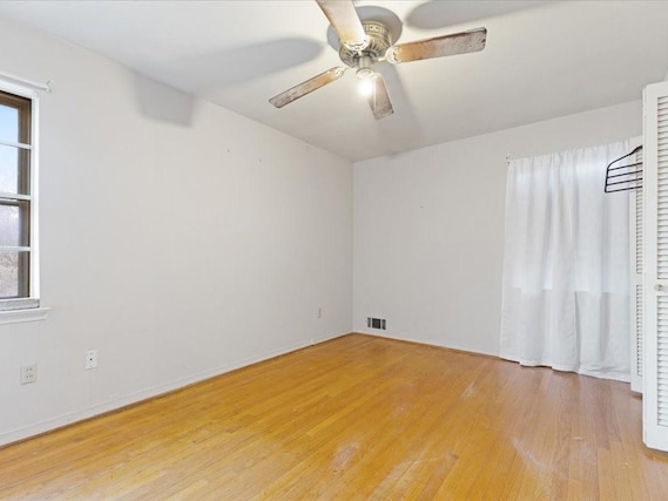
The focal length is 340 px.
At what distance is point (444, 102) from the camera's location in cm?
312

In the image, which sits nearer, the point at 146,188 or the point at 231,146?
the point at 146,188

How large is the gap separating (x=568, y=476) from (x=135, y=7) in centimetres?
338

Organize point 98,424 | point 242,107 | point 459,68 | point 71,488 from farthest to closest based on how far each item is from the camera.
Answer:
point 242,107 > point 459,68 > point 98,424 > point 71,488

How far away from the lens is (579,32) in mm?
2219

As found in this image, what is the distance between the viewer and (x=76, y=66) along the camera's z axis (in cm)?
221

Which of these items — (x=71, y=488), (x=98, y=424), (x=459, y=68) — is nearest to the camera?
(x=71, y=488)

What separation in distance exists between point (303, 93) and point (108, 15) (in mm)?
1197

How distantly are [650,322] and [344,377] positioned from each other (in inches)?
84.7

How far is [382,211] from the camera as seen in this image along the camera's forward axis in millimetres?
4750

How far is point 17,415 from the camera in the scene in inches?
76.2

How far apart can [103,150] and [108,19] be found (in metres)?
0.81

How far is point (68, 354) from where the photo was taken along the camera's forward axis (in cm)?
216

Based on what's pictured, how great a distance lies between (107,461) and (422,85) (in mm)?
3267

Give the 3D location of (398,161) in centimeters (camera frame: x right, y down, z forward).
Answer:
(84, -118, 460)

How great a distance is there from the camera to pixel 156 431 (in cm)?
211

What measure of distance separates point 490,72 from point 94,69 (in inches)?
111

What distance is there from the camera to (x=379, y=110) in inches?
97.8

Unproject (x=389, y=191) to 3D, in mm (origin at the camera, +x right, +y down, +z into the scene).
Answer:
(732, -789, 4680)

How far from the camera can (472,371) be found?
3363 mm

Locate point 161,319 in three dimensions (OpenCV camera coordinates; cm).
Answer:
(-138, 55, 268)

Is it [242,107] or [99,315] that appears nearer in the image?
[99,315]

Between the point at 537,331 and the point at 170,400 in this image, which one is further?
the point at 537,331
